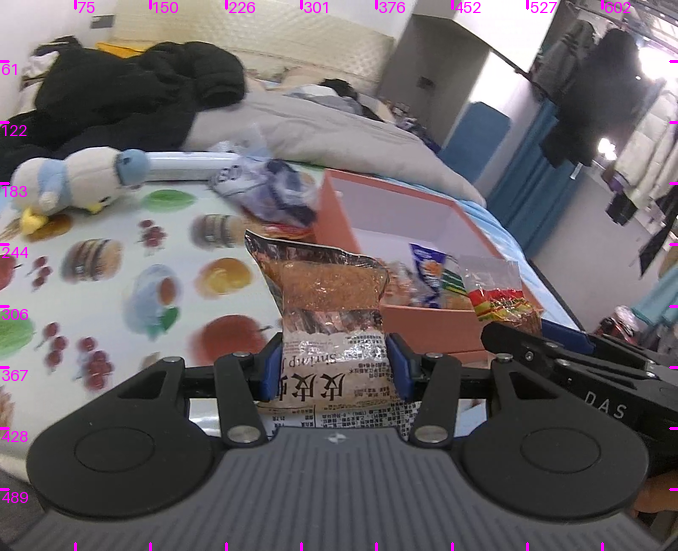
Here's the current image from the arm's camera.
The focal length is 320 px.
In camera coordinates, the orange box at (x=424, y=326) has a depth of 35 cm.
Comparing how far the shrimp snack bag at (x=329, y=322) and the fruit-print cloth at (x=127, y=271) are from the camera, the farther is the fruit-print cloth.
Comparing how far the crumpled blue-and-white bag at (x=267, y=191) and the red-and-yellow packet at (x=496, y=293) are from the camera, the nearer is the red-and-yellow packet.
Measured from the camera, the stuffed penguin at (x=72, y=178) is 35 cm away.
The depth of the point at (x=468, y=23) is 132 cm.
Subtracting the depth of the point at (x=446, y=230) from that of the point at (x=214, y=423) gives -40 cm.
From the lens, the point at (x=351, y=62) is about 177 cm away.
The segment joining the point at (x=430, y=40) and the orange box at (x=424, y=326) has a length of 223 cm.
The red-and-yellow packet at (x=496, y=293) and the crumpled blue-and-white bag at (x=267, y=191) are 44 cm apart.
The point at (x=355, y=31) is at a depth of 163 cm.
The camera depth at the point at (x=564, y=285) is 199 cm.
